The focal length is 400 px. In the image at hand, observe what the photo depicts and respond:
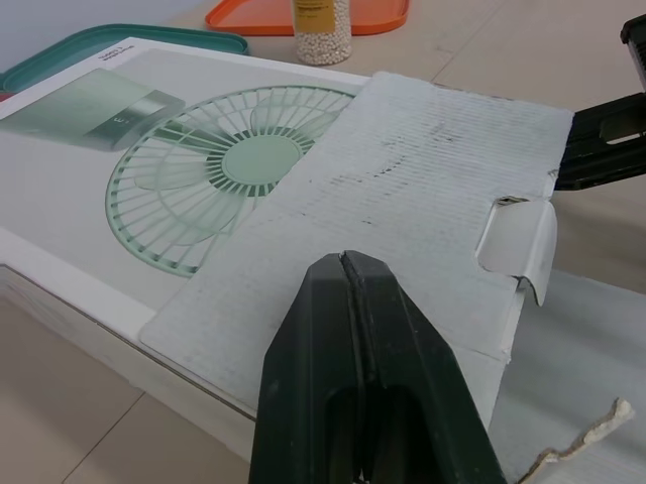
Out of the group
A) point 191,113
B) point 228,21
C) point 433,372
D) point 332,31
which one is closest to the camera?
point 433,372

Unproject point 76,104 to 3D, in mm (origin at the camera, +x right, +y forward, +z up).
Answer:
(-113, 179, 63)

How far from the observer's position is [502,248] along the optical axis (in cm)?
10.4

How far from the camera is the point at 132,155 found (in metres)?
0.145

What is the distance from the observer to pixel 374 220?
114mm

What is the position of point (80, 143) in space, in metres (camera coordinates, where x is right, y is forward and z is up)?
(-0.096, 0.154, 0.039)

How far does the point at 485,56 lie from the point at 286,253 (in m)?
0.366

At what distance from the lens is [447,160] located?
13.0 cm

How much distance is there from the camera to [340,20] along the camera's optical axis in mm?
357

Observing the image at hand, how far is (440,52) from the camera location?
1.290 ft

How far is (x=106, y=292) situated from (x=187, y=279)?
0.069ft

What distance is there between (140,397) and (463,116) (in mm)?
175

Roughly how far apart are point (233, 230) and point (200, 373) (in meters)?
0.043

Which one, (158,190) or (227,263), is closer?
(227,263)

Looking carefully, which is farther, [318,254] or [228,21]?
[228,21]

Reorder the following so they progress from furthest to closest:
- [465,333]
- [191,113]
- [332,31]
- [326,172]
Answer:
1. [332,31]
2. [191,113]
3. [326,172]
4. [465,333]

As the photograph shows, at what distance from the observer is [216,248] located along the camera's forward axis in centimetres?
11.1

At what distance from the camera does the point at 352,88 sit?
171 mm

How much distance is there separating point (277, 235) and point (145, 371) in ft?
0.175

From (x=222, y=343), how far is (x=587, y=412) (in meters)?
0.140

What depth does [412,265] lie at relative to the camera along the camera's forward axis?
102mm

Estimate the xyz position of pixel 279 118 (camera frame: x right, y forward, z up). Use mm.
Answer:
(-18, 156, 49)

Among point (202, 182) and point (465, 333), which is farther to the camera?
point (202, 182)
